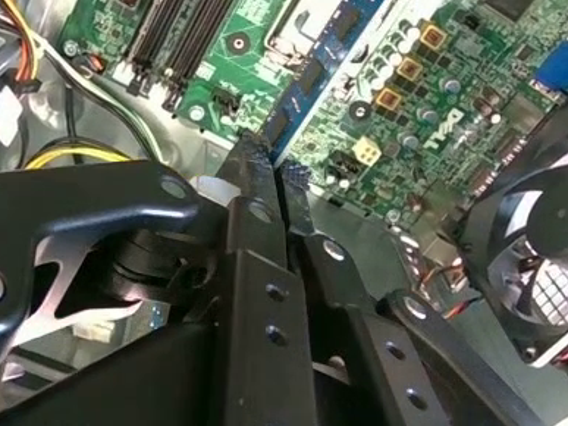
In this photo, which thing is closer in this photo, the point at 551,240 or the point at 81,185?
the point at 81,185

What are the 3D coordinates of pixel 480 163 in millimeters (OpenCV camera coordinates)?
(110, -28, 342)

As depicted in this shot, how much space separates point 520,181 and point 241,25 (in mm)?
152

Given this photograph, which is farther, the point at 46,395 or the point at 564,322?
the point at 564,322

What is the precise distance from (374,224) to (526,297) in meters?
0.124

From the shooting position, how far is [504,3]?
29.5 centimetres

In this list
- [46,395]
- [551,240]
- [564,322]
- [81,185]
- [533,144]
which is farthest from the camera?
[533,144]

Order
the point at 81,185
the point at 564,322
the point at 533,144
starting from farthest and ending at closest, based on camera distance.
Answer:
1. the point at 533,144
2. the point at 564,322
3. the point at 81,185

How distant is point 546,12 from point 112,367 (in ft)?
0.977

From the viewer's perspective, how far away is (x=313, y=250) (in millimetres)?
123

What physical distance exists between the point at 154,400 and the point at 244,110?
0.254m

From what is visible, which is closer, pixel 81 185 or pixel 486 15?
pixel 81 185

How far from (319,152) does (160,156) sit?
3.46 inches

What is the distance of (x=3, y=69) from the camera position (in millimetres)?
257

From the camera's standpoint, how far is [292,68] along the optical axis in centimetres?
30.2

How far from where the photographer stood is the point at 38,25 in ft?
0.919

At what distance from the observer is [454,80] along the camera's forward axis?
12.10 inches

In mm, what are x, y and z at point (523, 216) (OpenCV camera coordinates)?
(107, 2, 275)

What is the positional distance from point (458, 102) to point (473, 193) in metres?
0.055

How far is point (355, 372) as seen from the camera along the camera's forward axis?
9.1cm

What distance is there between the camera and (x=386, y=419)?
8.0cm

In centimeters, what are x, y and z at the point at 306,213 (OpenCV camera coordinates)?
(0.5, 0.0, 14.2)

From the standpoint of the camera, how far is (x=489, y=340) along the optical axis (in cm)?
28.2
